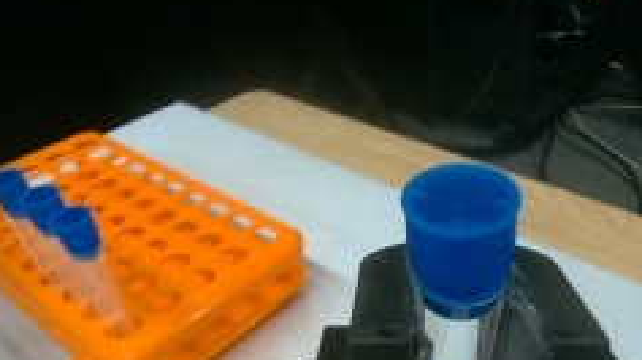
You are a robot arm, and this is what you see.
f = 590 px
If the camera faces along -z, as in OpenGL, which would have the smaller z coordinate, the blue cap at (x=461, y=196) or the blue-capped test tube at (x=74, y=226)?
the blue-capped test tube
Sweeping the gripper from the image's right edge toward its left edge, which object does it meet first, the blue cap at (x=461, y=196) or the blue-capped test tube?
the blue cap
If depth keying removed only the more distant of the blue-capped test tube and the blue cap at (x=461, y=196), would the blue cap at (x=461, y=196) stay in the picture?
yes
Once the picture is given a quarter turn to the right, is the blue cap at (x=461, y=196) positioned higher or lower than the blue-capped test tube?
lower
